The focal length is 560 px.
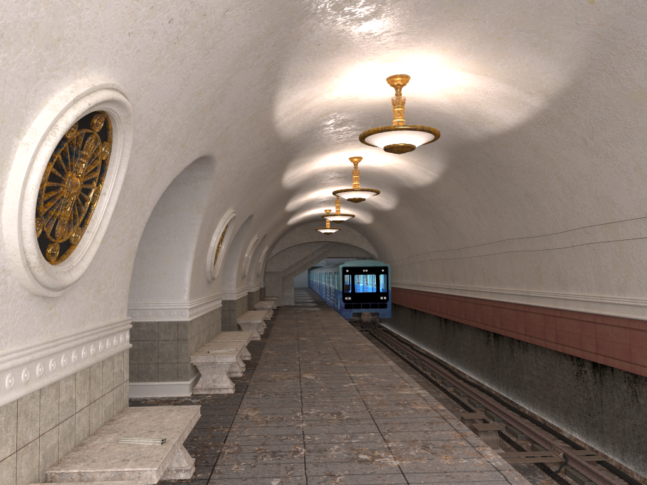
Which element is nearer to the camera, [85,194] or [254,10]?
[85,194]

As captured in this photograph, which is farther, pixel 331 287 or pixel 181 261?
pixel 331 287

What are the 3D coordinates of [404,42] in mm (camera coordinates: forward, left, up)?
(5916, -857, 2112)

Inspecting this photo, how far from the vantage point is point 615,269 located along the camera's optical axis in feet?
23.8

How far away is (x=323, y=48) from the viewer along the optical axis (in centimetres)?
550

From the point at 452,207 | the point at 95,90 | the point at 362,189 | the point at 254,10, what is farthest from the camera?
the point at 452,207

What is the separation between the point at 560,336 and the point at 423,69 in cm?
488

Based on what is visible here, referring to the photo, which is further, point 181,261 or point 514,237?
point 514,237

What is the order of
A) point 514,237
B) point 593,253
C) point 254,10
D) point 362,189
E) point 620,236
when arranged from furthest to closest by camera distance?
point 362,189
point 514,237
point 593,253
point 620,236
point 254,10

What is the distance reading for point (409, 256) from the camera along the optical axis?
19.5 meters

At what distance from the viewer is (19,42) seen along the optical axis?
7.24 feet

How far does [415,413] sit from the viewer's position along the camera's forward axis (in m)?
6.27

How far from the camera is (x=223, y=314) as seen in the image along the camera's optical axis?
1332cm

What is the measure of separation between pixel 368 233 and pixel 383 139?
1786 centimetres

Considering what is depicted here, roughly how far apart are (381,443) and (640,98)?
13.5 feet

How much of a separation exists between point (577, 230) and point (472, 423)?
358 centimetres

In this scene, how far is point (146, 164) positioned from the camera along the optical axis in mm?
4273

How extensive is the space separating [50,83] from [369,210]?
17.0 m

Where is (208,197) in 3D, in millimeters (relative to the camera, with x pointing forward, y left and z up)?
(7013, 1435, 558)

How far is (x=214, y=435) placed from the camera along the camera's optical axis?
18.1 feet

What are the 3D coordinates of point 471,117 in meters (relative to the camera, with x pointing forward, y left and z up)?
(7.95, -2.10, 1.78)

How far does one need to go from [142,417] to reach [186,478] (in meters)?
0.59

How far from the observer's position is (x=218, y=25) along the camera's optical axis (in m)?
3.80
